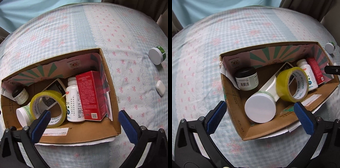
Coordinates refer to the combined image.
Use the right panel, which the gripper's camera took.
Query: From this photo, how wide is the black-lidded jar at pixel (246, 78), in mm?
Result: ~55 millimetres
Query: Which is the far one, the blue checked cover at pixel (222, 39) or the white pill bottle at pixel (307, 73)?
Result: the blue checked cover
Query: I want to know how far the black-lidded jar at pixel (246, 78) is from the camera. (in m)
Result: ~0.184 metres
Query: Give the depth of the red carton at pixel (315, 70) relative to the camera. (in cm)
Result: ~22.5 centimetres
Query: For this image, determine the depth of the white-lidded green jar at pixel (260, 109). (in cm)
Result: ~15.9 centimetres
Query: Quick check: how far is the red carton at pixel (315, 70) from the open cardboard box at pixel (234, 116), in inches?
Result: ~10.7 inches
